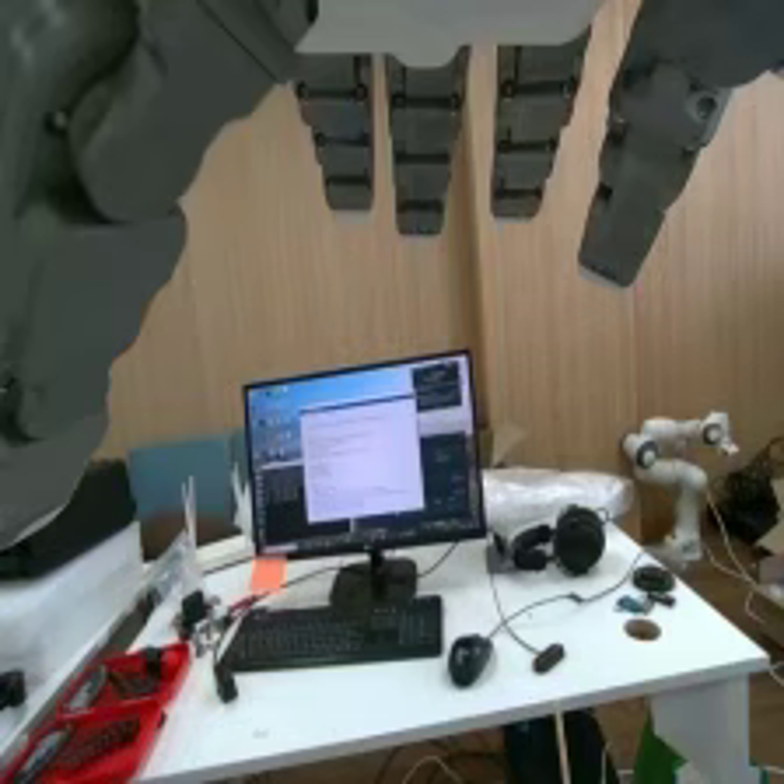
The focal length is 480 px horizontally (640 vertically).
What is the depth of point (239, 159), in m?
2.567
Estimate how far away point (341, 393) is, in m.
1.087
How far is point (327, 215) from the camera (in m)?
2.617
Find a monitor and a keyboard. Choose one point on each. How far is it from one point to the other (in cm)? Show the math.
Monitor: at (372, 460), depth ≈ 107.5 cm
Keyboard: at (407, 631), depth ≈ 91.7 cm
Gap in the image plane ≈ 24.3 cm
Depth gap = 107.5 - 91.7 = 15.8 cm
Total distance = √(gap in the image plane² + depth gap²) = √(24.3² + 15.8²) = 29.0 cm
